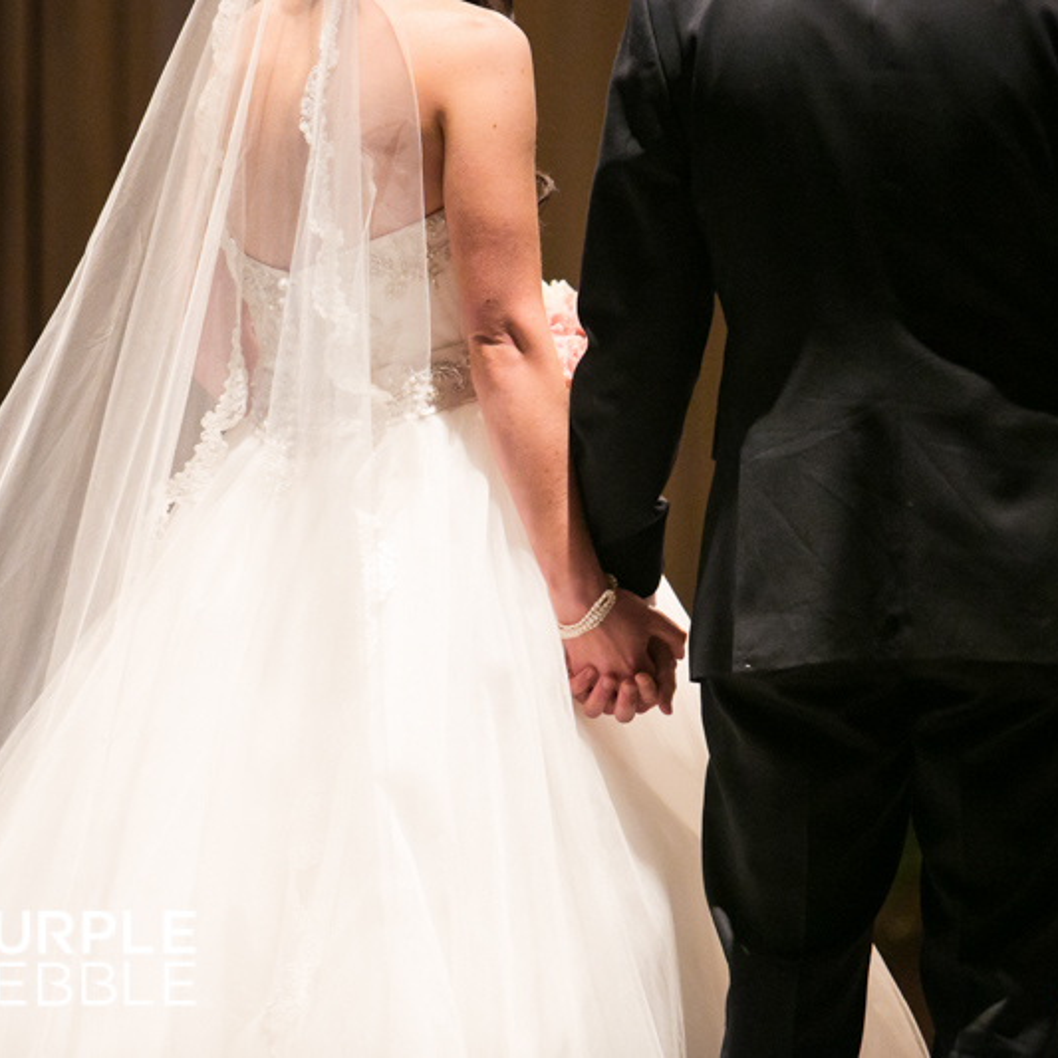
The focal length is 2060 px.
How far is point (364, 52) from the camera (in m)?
1.863
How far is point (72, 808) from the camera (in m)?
1.774
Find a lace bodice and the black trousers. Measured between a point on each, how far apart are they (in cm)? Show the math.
Lace bodice: pixel (384, 324), depth ≈ 191.9 cm
Black trousers: pixel (854, 816), depth ≈ 172.2 cm
Difference in the image plane ≈ 59.4 cm
Depth difference = 191.9 − 172.2 = 19.7 cm
Distance = √(difference in the image plane² + depth difference²) = √(59.4² + 19.7²) = 62.6 cm
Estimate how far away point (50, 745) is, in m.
1.822
